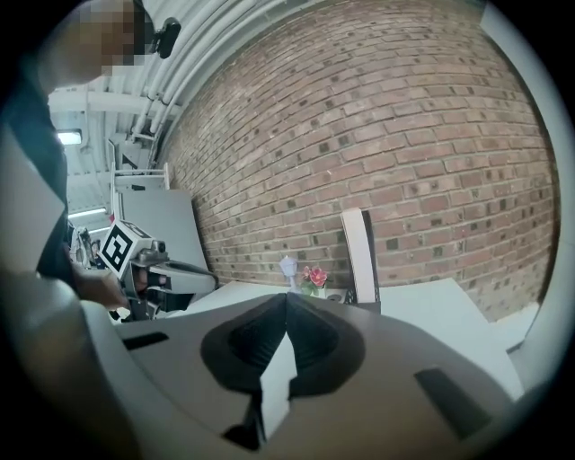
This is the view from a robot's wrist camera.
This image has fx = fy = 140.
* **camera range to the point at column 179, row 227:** 81 cm.
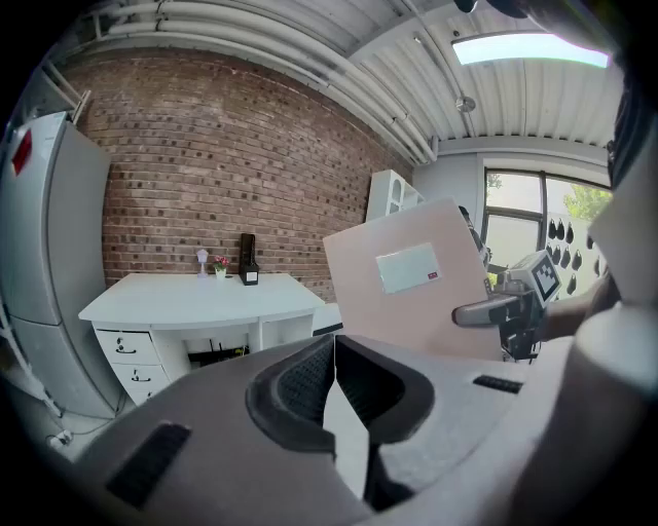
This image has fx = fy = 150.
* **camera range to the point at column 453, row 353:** 18 cm.
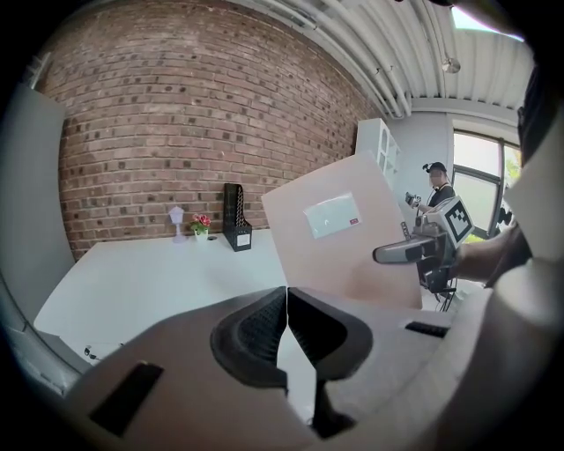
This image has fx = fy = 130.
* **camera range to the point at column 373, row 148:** 105 cm.
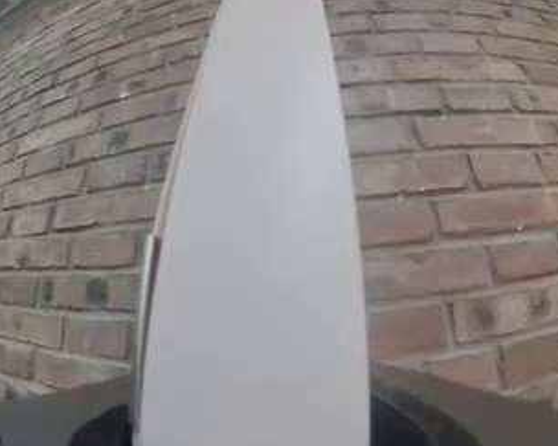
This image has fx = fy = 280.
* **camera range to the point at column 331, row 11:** 42 cm.
